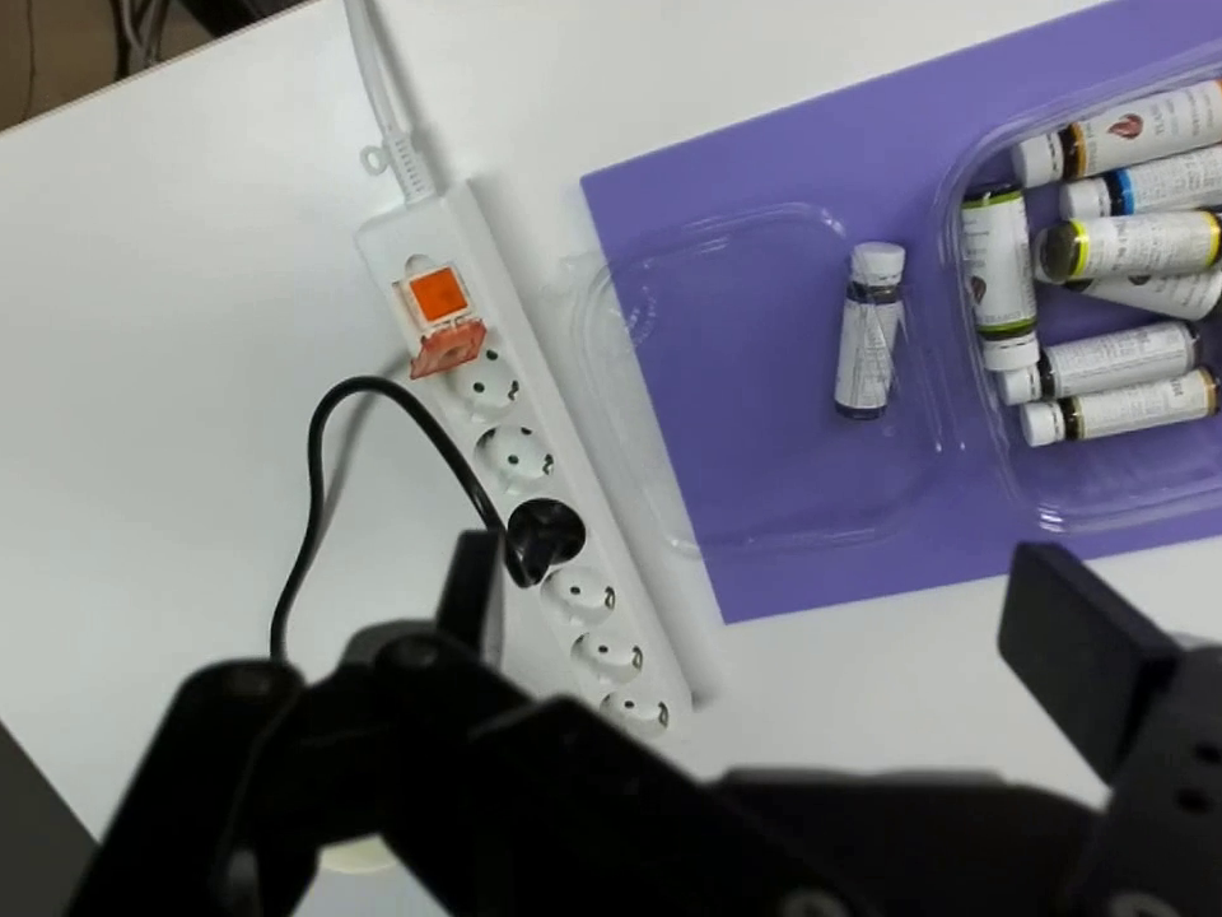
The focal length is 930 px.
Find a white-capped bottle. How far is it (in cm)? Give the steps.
Pixel: (1142, 354)
Endpoints: (1000, 381), (1200, 343)
Size in the image = sqrt((1200 - 1000)**2 + (381 - 343)**2) = 204 px
Physical size ~ 8.4 cm
Distance = focal length * physical size / size in the image = 930 * 8.4 / 204 = 38.3 cm
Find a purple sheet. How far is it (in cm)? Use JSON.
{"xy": [797, 482], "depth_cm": 48.5}
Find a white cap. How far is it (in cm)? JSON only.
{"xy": [1040, 161], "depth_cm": 37.7}
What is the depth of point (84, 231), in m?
0.469
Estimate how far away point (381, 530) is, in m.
0.536
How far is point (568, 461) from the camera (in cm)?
46.2
